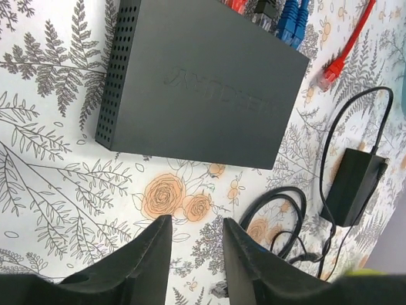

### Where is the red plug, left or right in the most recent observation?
right

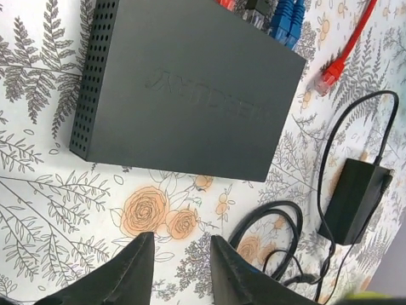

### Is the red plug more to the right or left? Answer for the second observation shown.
right

